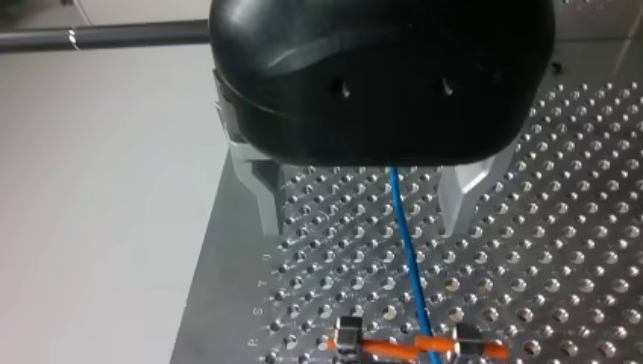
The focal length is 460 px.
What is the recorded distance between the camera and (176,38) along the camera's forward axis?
0.580 metres

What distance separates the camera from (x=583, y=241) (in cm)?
30.4

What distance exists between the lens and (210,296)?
0.306 metres

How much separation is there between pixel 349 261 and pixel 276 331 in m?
0.066

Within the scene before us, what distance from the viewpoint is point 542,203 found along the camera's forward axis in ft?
1.069

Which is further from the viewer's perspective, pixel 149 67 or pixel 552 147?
pixel 149 67

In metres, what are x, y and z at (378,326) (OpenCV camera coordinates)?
(0.032, 0.082, 0.281)

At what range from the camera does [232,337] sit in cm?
28.6

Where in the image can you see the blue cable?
(405, 243)

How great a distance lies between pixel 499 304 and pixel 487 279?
17mm

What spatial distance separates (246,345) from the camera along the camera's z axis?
28.2 cm

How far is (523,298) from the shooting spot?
28.4 centimetres

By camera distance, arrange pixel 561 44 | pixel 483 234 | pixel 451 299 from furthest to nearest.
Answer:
pixel 561 44 > pixel 483 234 > pixel 451 299

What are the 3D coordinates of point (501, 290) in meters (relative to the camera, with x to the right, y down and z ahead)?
(0.109, 0.061, 0.288)

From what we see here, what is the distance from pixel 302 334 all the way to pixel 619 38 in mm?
403

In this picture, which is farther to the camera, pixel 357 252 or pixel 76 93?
pixel 76 93

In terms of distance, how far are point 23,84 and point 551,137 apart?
6.252ft

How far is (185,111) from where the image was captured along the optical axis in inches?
58.12
